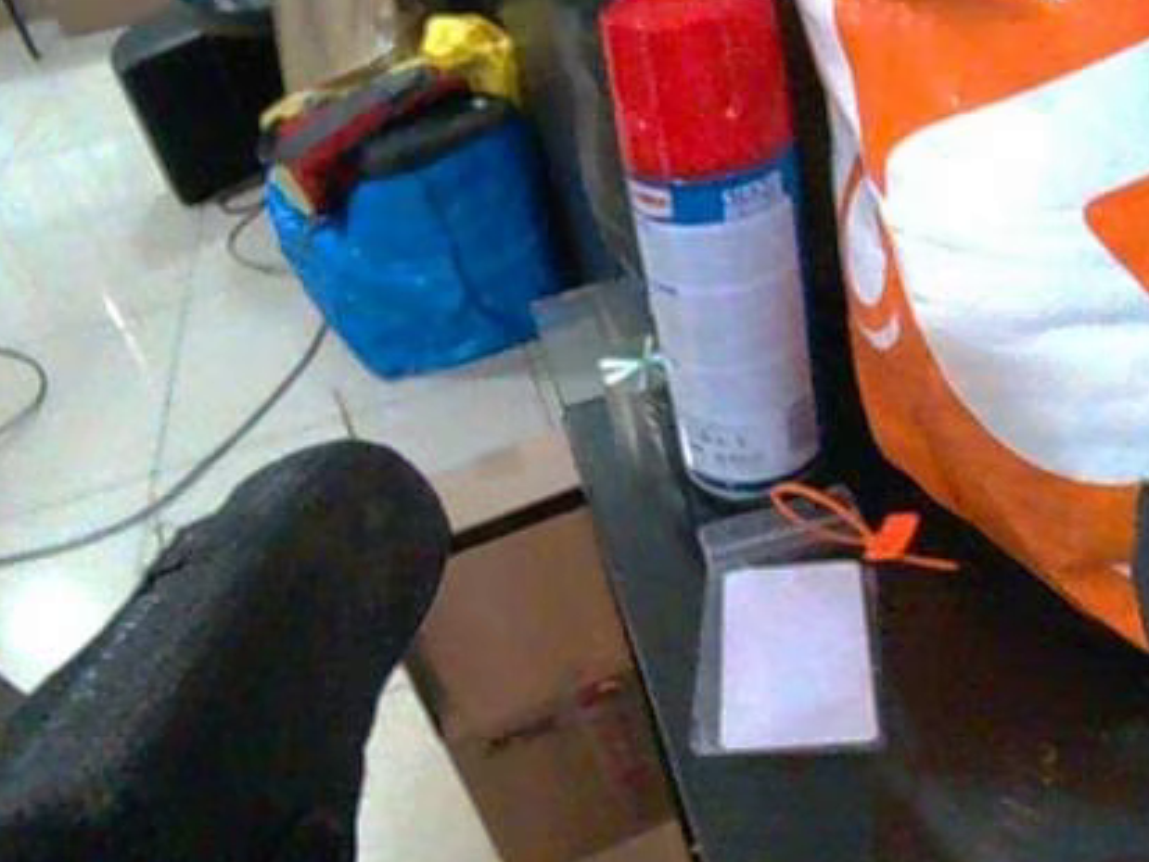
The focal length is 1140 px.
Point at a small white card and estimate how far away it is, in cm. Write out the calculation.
Position in the image: (797, 646)
Edges: (721, 656), (869, 656)
Size in pixels = 869 - 721 = 148 px
Real size: about 5.0 cm
Distance from the camera = focal length * real size / size in pixels = 1140 * 5.0 / 148 = 38.5 cm
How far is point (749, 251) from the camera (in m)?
0.383
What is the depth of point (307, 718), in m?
0.077
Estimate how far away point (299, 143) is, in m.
1.362
